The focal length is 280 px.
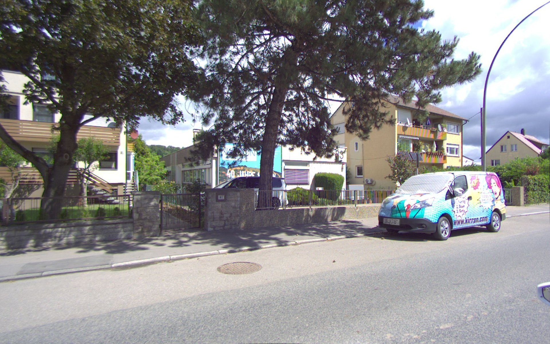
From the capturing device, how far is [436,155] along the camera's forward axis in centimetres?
3367

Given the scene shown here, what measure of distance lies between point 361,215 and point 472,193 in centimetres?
385

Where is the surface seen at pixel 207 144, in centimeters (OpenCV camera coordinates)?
(-295, -119, 1199)

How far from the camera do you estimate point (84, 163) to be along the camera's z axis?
18405 millimetres

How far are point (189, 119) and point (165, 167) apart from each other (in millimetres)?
26362

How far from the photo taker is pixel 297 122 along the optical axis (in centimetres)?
1351

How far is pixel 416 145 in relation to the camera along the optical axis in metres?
32.0

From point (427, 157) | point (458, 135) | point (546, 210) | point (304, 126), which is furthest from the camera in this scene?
point (458, 135)

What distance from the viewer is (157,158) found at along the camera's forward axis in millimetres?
33384

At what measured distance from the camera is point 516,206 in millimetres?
15556

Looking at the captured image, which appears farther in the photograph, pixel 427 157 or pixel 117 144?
pixel 427 157

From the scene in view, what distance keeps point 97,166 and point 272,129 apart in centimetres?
1487

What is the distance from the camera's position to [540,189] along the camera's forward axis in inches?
804

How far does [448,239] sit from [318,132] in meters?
7.14

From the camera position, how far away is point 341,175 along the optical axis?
77.2ft

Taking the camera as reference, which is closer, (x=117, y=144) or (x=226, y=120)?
(x=226, y=120)

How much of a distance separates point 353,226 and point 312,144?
220 inches

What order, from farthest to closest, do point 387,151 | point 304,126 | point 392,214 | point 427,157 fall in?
point 427,157
point 387,151
point 304,126
point 392,214

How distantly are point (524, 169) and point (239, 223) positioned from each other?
23112 mm

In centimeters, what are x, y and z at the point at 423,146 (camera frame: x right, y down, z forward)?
(1690, -306, 3255)

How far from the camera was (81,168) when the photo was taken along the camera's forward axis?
1727 cm

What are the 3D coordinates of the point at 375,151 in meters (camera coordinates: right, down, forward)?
(10.95, -2.44, 31.42)
